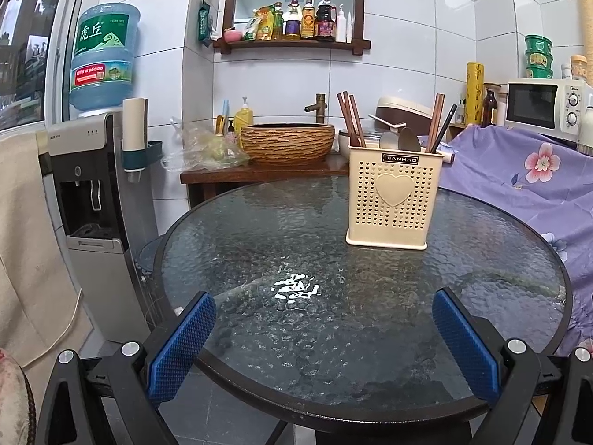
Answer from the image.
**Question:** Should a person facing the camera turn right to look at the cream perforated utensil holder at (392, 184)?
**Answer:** No.

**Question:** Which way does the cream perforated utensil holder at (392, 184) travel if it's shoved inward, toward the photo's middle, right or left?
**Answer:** Left.

